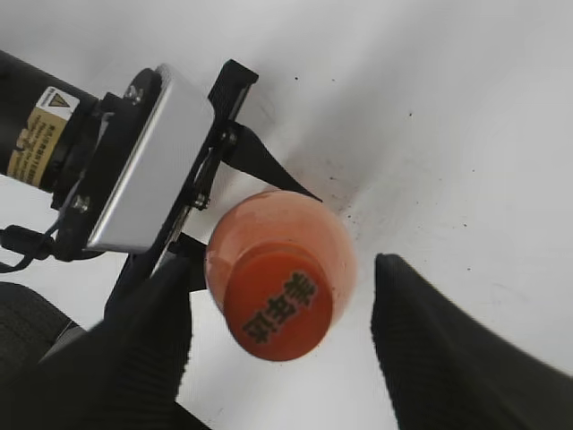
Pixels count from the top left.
gripper tip distance to the cap at (278,305) (inches)	0.3
